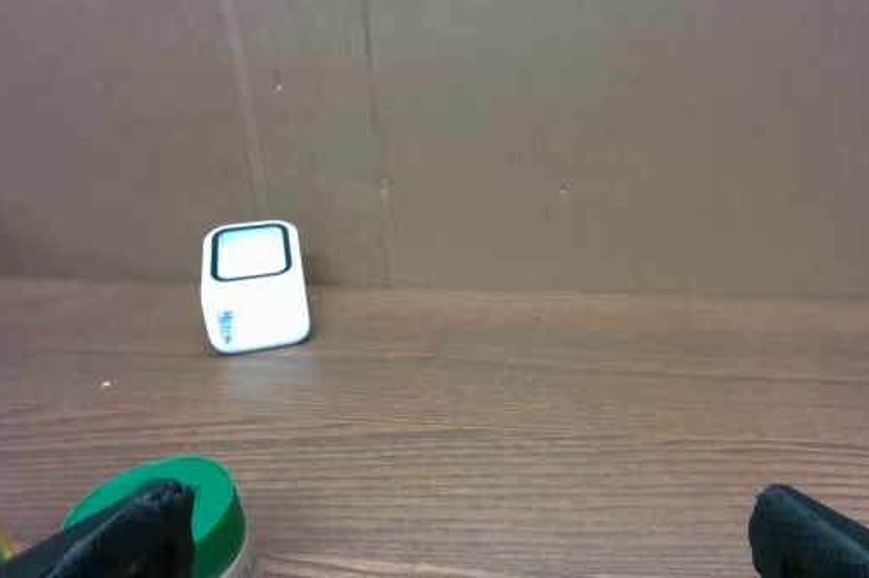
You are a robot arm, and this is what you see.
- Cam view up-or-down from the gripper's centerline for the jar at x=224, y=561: down
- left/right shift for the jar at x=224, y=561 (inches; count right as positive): -4
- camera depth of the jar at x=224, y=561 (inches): 9
